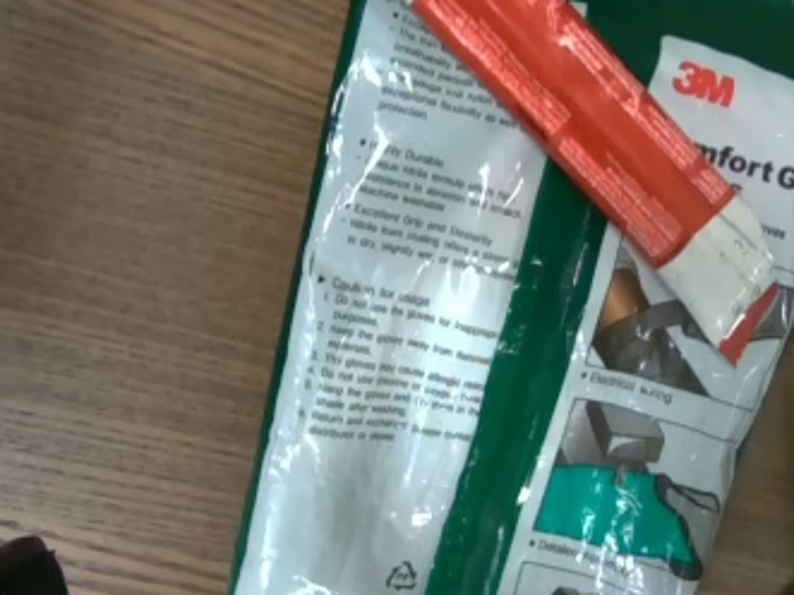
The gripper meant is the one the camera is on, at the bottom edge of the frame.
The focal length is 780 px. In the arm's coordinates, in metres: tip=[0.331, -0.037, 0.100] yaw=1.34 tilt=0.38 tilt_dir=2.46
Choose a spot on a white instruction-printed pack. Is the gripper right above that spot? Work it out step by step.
White instruction-printed pack: pixel (512, 411)
Going straight down, the gripper lands at: (432, 394)
Offset right in the image ≈ 0.021 m
Offset up in the image ≈ -0.005 m
Image right, in the arm's axes = (cos(yaw), sin(yaw)) = (cos(1.34), sin(1.34)) = (0.229, 0.973)
Image up, in the arm's axes = (-sin(yaw), cos(yaw)) = (-0.973, 0.229)
Move = offset right * image right + offset up * image up = 0.021 * (0.229, 0.973) + (-0.005) * (-0.973, 0.229) = (0.010, 0.019) m
Target = tip + move = (0.331, -0.037) + (0.010, 0.019) = (0.341, -0.018) m
Length of the move = sqrt(0.010^2 + 0.019^2) = 0.021 m
Lined up (within 0.02 m)? 0.021 >= 0.02, so no
